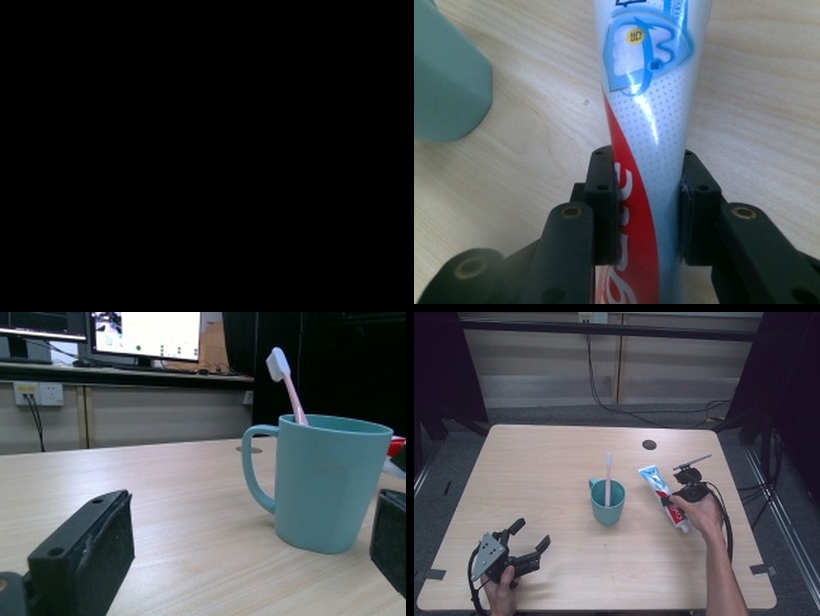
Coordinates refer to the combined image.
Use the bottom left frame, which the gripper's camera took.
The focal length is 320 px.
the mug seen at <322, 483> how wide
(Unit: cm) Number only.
10.9
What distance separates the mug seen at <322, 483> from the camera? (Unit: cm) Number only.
23.3
